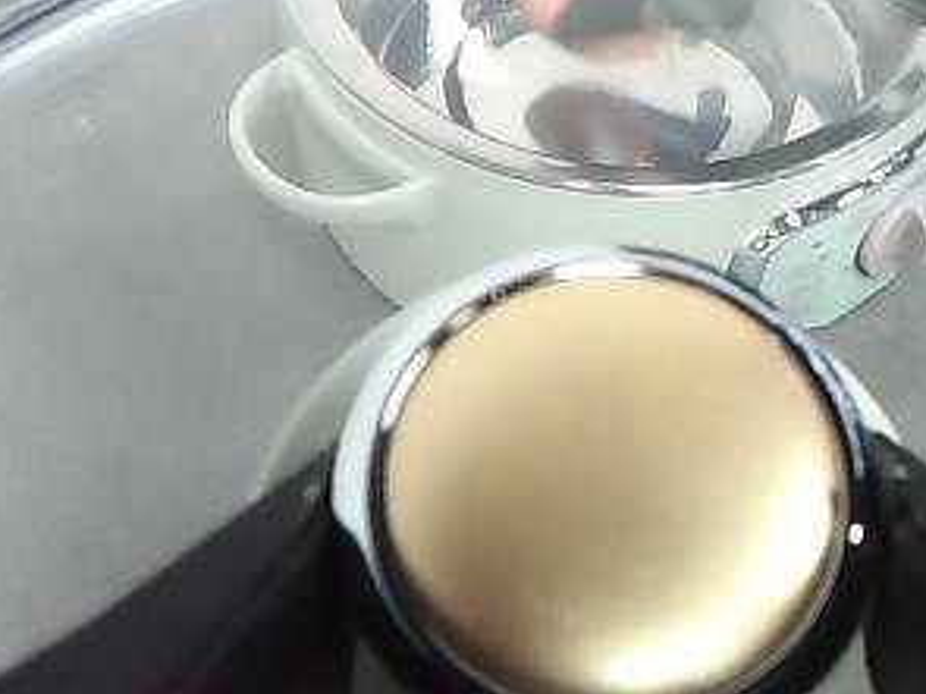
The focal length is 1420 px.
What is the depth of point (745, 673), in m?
0.099
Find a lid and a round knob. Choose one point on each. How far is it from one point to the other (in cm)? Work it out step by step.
Lid: at (1, 350), depth ≈ 51.2 cm
Round knob: at (616, 463), depth ≈ 10.6 cm
Gap across the image ≈ 22.0 cm
Depth gap = 51.2 - 10.6 = 40.6 cm
Distance = √(gap across the image² + depth gap²) = √(22.0² + 40.6²) = 46.2 cm
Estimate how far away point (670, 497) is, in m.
0.105
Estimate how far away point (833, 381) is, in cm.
11.2
